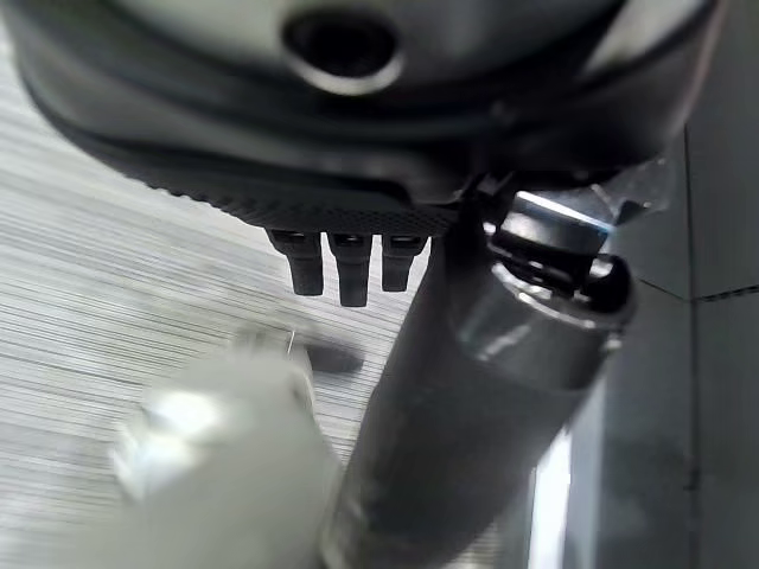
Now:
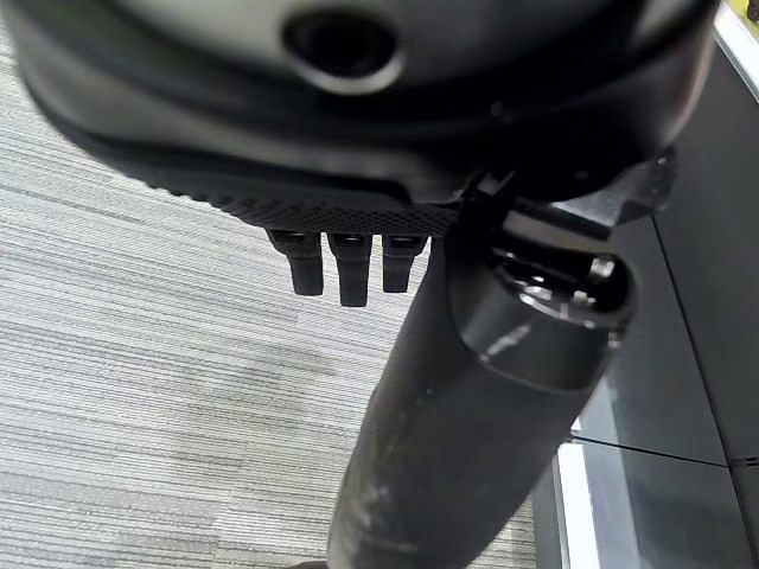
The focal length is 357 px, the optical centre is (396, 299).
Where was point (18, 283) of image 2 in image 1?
hidden
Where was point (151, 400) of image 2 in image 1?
hidden
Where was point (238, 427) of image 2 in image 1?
hidden
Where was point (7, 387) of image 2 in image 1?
hidden
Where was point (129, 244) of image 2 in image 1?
hidden
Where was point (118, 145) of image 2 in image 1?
on the gripper
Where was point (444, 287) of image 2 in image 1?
on the gripper
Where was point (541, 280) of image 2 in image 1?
on the gripper
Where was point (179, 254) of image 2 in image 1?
hidden
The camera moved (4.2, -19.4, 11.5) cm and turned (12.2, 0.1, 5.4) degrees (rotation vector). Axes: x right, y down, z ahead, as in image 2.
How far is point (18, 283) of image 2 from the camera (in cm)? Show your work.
Same point in image 1: hidden, so can't triangulate
Depth ≈ 51.1 cm
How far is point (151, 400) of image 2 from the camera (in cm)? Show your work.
Same point in image 1: hidden, so can't triangulate
Depth ≈ 50.3 cm
